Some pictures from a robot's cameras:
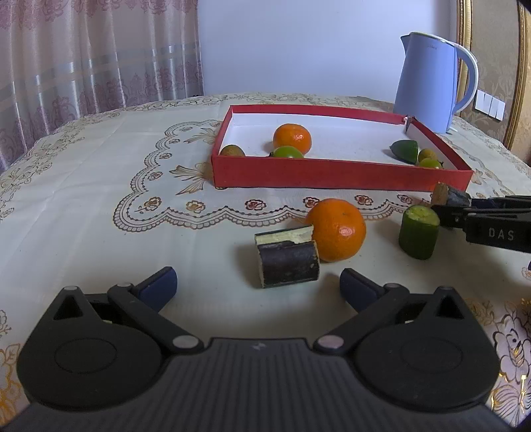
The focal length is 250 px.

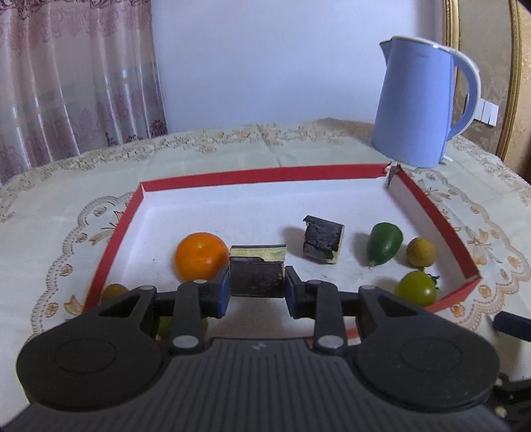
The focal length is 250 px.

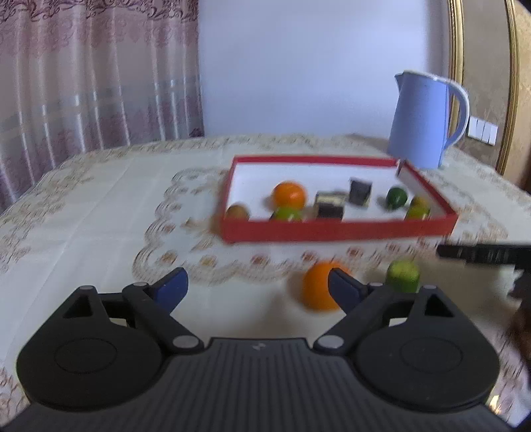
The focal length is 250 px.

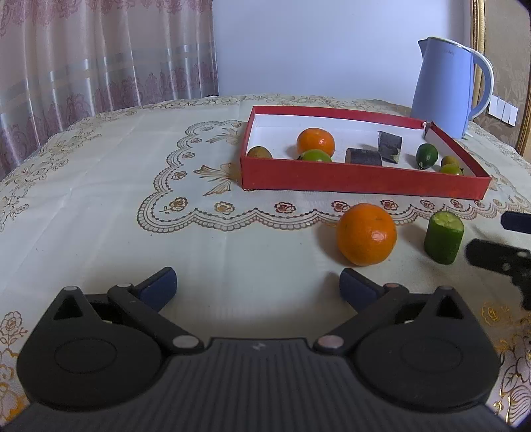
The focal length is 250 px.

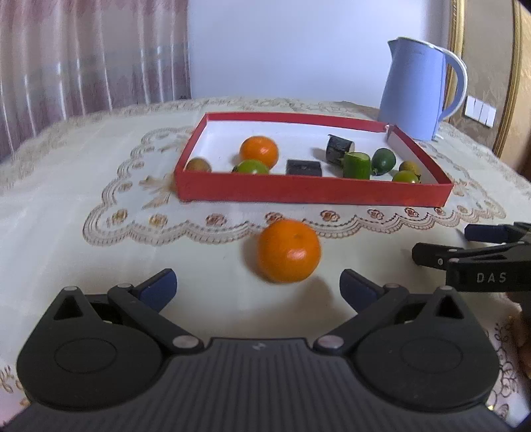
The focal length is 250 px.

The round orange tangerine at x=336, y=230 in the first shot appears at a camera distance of 14.6 centimetres.
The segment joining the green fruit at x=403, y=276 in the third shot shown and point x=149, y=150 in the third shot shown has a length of 56.8 centimetres.
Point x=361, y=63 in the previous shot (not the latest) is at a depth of 88.9 centimetres.
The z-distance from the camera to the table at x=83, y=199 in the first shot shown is 21.9 centimetres.
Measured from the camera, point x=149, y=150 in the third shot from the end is 54.3 centimetres away.
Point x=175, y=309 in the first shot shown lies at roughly 13.1 centimetres from the camera.
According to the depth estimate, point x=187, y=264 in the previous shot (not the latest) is 16.0 centimetres from the camera.
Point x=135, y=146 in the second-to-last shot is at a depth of 32.7 centimetres.
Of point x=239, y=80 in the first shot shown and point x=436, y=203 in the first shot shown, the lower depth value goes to point x=436, y=203 in the first shot shown.
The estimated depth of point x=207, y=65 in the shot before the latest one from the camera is 111.0 centimetres.
